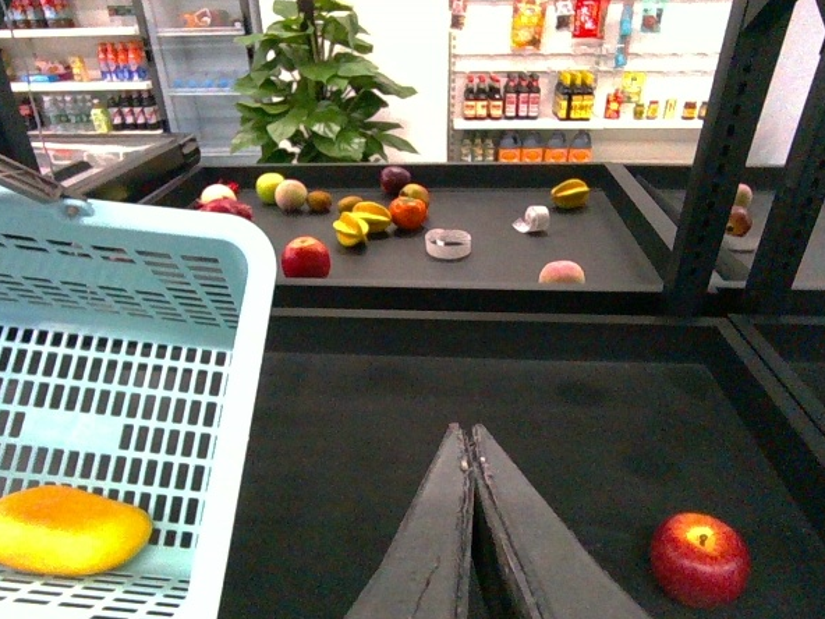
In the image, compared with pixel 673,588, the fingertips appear higher.
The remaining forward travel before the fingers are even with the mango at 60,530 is 19.1 centimeters.
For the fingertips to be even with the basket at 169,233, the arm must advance 24.5 centimeters.
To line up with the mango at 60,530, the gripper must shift left.
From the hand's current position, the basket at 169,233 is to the left.
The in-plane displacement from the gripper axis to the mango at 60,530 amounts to 26.2 centimeters left and 26.8 centimeters down.
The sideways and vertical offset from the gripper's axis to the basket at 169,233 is 15.6 centimeters left and 5.9 centimeters down.
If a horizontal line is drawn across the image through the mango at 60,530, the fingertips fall above it.
